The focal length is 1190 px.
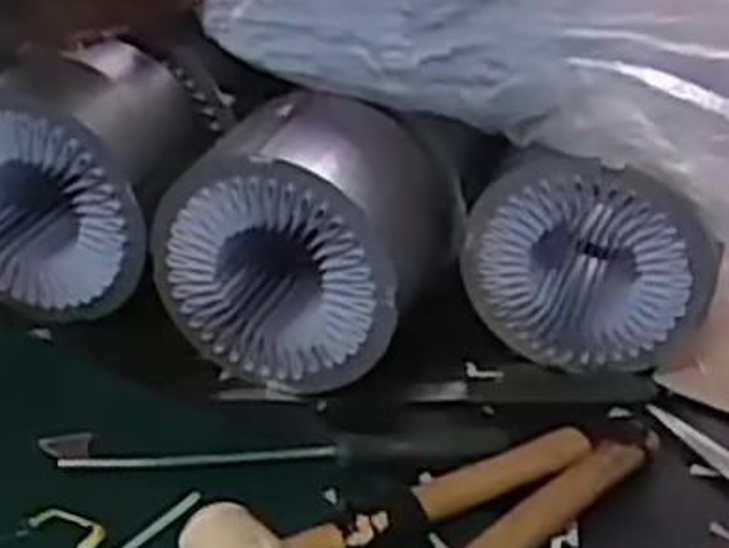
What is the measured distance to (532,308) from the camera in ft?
2.588

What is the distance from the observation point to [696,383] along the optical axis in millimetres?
790

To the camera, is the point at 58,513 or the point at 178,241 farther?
the point at 178,241

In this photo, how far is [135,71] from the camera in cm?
77.0

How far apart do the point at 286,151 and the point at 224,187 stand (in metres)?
0.078

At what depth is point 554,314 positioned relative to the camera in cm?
78.8

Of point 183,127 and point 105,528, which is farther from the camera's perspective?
point 183,127

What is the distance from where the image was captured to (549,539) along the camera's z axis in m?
0.642

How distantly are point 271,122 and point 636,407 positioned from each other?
0.297m

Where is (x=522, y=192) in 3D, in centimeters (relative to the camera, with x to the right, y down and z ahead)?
(9.7, -4.9, 73.5)

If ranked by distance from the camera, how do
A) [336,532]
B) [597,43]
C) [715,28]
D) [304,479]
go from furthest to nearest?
[715,28] > [597,43] > [304,479] > [336,532]

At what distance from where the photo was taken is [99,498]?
0.640 metres

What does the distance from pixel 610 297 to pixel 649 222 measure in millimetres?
75

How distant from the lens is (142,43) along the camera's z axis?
800mm

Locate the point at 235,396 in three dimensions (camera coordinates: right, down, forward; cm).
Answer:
(-8.2, 7.7, 74.9)

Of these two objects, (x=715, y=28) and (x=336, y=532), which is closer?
(x=336, y=532)

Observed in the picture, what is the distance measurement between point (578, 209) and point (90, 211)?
299 millimetres

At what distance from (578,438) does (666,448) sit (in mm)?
60

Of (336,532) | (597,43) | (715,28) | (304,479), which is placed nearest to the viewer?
(336,532)

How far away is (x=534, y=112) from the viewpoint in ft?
2.352

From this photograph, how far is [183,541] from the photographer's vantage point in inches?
23.22

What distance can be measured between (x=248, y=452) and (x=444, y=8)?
307 mm

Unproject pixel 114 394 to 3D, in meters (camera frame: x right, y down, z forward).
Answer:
(-0.151, 0.073, 0.713)
